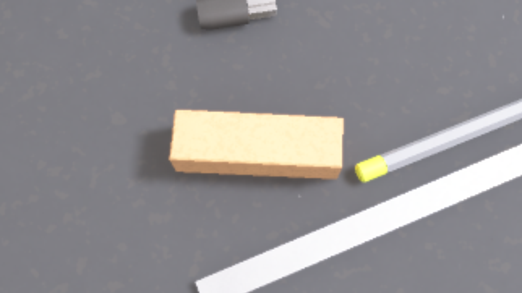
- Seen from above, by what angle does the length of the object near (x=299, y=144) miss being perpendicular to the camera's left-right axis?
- 84°
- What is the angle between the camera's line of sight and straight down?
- 17°
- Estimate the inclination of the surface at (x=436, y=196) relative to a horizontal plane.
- 0°
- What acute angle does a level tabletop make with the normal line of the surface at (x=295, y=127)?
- 90°
